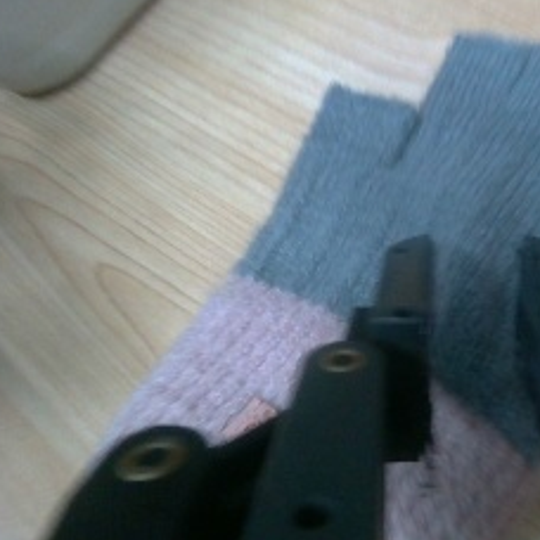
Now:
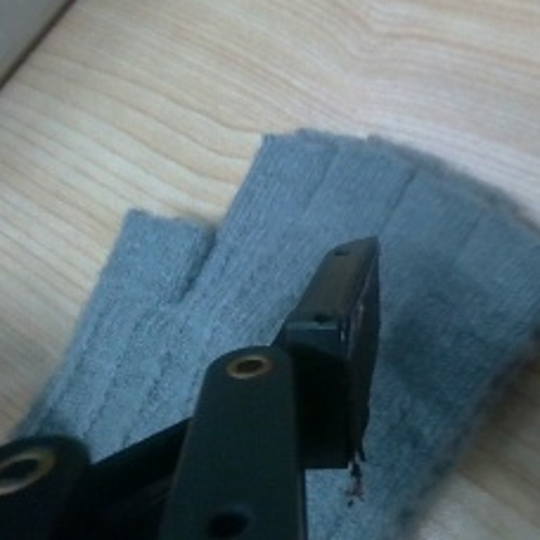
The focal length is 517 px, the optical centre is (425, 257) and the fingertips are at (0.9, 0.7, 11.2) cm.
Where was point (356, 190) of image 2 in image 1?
out of view
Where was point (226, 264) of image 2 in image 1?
[437, 136]
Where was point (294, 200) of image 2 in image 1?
[497, 87]
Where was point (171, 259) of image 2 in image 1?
[384, 128]
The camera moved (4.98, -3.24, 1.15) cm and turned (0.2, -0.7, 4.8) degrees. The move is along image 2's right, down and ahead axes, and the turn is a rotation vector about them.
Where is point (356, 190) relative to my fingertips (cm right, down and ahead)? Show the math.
Match in image 1: out of view, so can't triangulate
Estimated depth ≈ 12.9 cm
Right of the camera = (x - centre x) × depth / focal length = (356 - 425) × 12.9 / 517 = -1.7 cm
Down from the camera = (y - centre y) × depth / focal length = (190 - 257) × 12.9 / 517 = -1.7 cm
Offset = (right, down, depth) - fingertips = (-1.7, -1.7, 12.9) - (0.9, 0.7, 11.2) = (-2.6, -2.4, 1.7) cm
Would the fingertips close on that exact spot? no
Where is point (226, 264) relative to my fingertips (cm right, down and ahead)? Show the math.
Match in image 1: (437, 136)
Lens distortion: small
Corrected for the turn = (437, 136) rotated by (-0.2, 0.7, -4.8) degrees = (433, 137)
Shift in x = 433 - 226 = 207 px
Pixels from centre = 433 - 425 = 8 px
Depth = (focal length × move right - pixels from centre × move ahead) / shift = (517 × 4.98 - 8 × 1.15) / 207 = (2574.66 - 9.2) / 207 = 2565.46 / 207 = 12.4 cm
Right of the camera = (x - centre x) × depth / focal length = (226 - 425) × 12.4 / 517 = -4.8 cm
Down from the camera = (y - centre y) × depth / focal length = (264 - 257) × 12.4 / 517 = 0.2 cm
Offset = (right, down, depth) - fingertips = (-4.8, 0.2, 12.4) - (0.9, 0.7, 11.2) = (-5.7, -0.5, 1.2) cm
Would the fingertips close on that exact spot? no
